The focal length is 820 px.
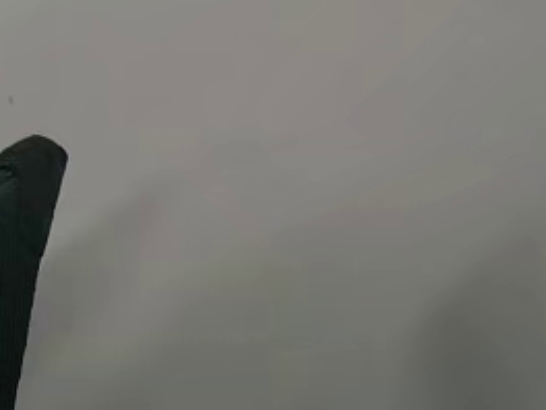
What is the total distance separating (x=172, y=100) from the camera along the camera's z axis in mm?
168

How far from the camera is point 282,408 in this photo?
0.13 meters

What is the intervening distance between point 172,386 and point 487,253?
0.191ft

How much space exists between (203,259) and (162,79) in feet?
0.14

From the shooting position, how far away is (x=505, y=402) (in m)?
0.13

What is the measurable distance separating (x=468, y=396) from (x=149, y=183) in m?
0.07

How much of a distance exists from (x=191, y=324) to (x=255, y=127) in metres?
0.04

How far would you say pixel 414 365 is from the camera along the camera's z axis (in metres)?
0.14

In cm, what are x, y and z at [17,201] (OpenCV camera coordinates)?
(-2.8, 0.0, 8.9)

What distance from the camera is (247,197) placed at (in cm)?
15.5

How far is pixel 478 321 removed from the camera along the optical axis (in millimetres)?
139

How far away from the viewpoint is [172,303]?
14.2 cm

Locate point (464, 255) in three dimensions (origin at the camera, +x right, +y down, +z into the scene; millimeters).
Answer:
(34, 9, 146)

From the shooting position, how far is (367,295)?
0.14 meters

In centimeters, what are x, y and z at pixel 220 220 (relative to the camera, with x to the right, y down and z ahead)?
(-1.0, 0.3, 15.2)

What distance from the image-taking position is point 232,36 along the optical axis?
0.581 ft
